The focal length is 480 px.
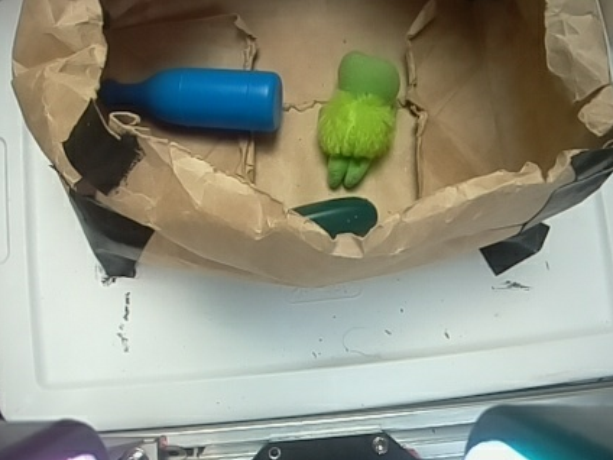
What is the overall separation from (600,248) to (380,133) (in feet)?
0.517

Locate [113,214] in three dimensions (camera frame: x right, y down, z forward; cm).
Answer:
(-7.8, -0.7, 19.0)

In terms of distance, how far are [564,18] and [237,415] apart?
0.258 m

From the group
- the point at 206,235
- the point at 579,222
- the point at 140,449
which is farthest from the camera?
the point at 579,222

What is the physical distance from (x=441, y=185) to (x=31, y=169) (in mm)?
257

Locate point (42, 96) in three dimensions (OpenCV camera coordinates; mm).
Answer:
(-107, -56, 190)

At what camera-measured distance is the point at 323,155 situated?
0.308 meters

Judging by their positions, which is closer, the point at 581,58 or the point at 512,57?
the point at 581,58

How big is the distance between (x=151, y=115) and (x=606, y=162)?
23.8cm

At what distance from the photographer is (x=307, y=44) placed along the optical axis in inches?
12.61

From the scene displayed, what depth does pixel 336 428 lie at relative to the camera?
272 millimetres

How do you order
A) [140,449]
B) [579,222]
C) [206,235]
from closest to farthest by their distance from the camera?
[206,235] → [140,449] → [579,222]

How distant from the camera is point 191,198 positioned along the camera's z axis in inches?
6.79

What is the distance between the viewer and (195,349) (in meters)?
0.279

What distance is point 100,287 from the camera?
283mm

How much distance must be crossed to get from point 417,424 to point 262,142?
7.74 inches

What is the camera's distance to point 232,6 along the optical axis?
320 mm

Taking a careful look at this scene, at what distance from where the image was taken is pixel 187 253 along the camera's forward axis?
0.202 meters

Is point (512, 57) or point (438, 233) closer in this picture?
point (438, 233)

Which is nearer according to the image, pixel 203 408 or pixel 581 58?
pixel 581 58

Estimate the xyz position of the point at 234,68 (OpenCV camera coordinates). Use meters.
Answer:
(-0.046, -0.103, 0.313)

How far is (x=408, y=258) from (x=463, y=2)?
21.0 cm

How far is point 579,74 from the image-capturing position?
0.690 ft
